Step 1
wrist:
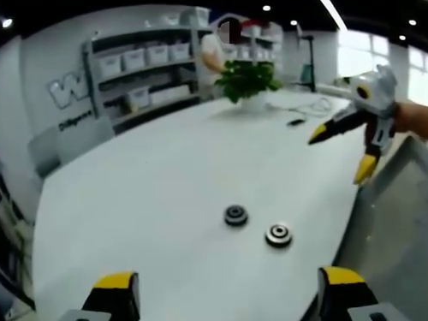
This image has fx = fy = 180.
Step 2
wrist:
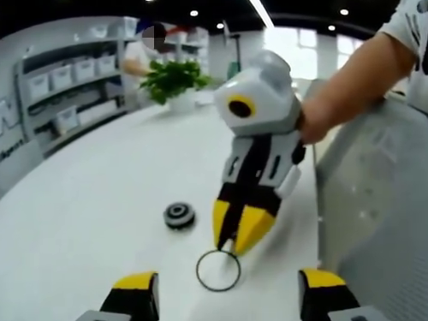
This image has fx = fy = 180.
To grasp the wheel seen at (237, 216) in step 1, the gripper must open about 4 cm.
